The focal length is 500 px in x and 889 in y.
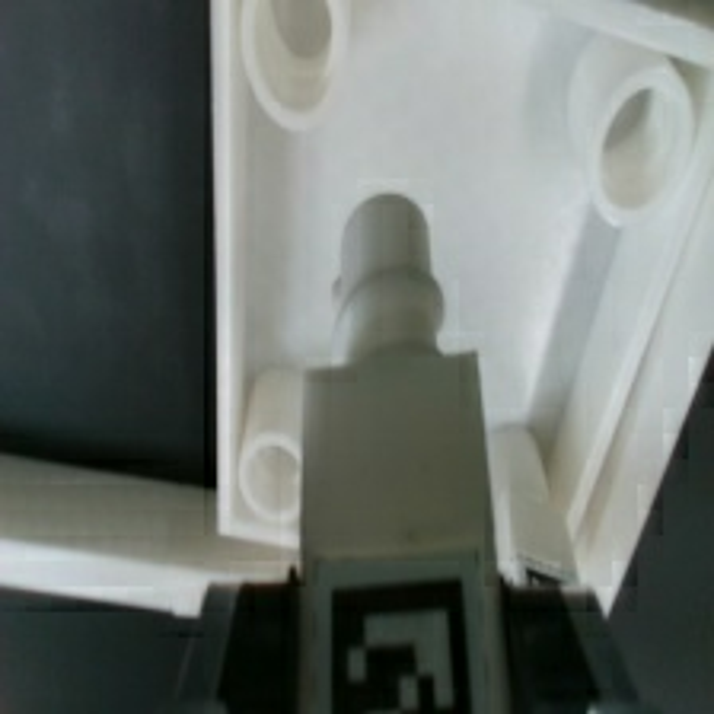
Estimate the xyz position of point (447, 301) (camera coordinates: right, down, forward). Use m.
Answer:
(0.038, -0.012, 0.222)

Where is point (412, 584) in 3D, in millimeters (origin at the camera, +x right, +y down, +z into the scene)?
(7, 19, 74)

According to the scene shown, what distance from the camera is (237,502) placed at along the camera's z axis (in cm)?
23.2

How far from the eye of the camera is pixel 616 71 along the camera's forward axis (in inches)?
6.41

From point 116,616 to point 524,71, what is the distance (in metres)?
0.290

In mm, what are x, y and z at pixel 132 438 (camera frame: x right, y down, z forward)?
(-118, 25, 260)

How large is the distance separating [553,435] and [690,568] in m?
0.116

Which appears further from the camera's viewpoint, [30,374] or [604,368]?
[30,374]

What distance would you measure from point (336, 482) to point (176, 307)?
0.570 ft

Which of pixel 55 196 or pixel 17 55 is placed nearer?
pixel 17 55

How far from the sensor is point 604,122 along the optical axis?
166mm

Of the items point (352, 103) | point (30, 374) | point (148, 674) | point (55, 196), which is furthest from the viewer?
point (148, 674)

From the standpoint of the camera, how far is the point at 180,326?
235 mm

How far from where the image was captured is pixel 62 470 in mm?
264

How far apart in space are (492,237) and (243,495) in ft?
0.418

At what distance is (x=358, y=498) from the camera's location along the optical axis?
3.07 inches

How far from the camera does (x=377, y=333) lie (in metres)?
0.088

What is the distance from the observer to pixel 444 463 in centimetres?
7.9

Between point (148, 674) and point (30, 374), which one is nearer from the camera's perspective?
point (30, 374)

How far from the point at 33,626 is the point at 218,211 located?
9.73 inches

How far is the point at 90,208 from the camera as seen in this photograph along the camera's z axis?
0.699 feet

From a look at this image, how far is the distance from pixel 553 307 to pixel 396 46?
0.317 ft

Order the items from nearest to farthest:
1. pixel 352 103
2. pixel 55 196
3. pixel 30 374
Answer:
1. pixel 352 103
2. pixel 55 196
3. pixel 30 374
